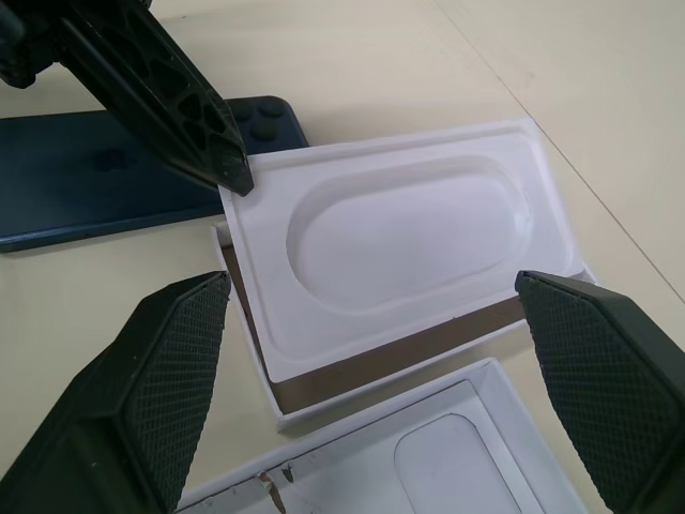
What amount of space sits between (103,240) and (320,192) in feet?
0.360

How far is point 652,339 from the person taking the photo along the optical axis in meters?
0.064

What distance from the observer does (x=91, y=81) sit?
12.7 cm

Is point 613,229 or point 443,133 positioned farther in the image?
point 613,229

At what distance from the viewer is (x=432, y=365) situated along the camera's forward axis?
0.561ft

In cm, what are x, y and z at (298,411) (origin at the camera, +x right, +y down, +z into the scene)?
(-1.4, 5.6, 15.2)

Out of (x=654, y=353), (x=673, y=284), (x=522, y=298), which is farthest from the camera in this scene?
(x=673, y=284)

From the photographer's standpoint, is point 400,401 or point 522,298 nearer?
point 522,298

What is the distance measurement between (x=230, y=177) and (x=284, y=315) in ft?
0.165

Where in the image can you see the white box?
(417,341)

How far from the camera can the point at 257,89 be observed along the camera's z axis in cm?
27.0

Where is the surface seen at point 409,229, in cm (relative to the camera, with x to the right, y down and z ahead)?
(3.0, -1.1, 17.3)

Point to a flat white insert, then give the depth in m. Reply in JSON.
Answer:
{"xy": [396, 236], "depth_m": 0.171}

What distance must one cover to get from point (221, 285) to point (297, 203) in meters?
0.068

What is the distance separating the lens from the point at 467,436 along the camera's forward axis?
166 mm

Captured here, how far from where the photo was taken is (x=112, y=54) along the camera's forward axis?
0.396ft

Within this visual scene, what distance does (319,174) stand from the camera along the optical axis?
161 millimetres

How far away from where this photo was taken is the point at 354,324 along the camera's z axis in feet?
0.503

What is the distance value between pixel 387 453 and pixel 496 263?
89mm
